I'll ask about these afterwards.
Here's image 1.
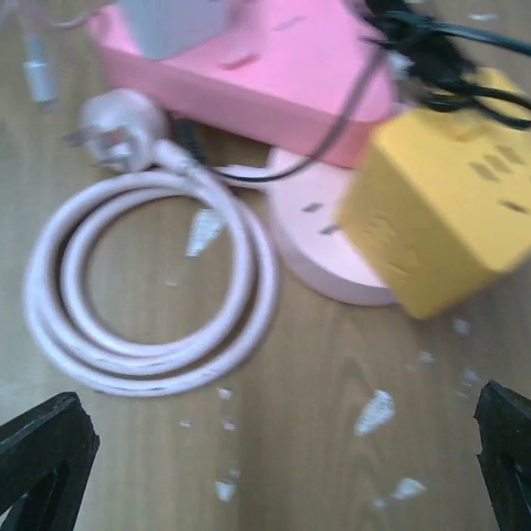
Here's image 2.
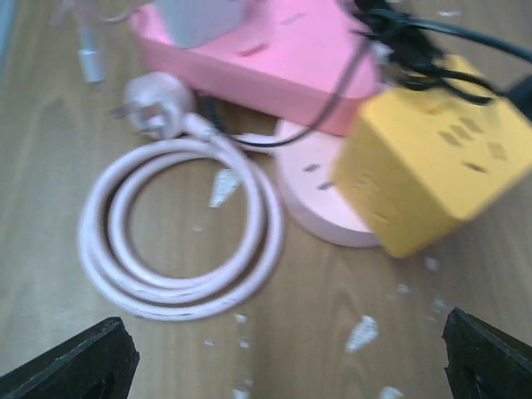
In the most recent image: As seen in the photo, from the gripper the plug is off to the left.
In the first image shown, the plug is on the left.
